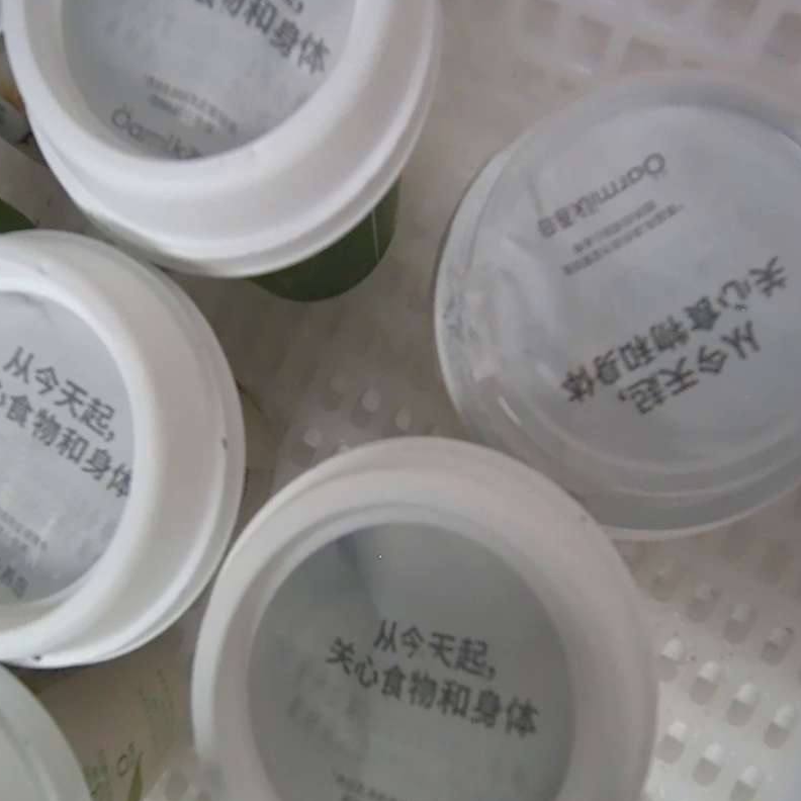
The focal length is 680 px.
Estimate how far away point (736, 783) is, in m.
0.166
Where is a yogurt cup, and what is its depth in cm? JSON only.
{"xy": [223, 28], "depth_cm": 10.9}
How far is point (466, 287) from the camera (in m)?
0.117
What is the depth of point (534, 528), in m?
0.096
